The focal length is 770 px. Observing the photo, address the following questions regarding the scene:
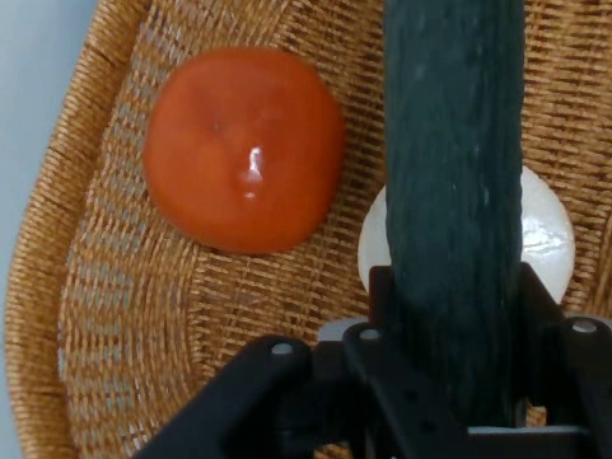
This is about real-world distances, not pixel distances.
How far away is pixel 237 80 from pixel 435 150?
0.521ft

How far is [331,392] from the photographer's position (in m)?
0.14

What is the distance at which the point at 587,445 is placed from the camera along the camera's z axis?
11.3 centimetres

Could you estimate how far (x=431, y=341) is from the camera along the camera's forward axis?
0.16 meters

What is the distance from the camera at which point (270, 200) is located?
0.30 metres

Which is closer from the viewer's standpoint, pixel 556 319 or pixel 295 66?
pixel 556 319

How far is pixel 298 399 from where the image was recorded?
14.2 cm

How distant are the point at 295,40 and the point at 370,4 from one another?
0.125 ft

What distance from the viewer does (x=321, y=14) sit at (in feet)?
1.18

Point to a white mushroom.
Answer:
[549, 235]

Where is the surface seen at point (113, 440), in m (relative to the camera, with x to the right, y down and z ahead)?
(-0.081, 0.089, 0.329)

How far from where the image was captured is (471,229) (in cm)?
15.9

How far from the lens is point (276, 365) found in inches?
5.49

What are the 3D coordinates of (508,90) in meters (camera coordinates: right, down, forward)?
(0.041, -0.028, 0.157)

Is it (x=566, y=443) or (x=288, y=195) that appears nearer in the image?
(x=566, y=443)

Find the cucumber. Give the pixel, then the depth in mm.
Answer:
(454, 159), 157 mm

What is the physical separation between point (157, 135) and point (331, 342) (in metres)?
0.17

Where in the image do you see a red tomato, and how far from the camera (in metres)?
[246, 149], 0.297 metres

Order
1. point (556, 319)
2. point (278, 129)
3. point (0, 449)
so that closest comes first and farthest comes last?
point (556, 319) → point (278, 129) → point (0, 449)

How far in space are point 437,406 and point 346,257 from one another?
0.22m
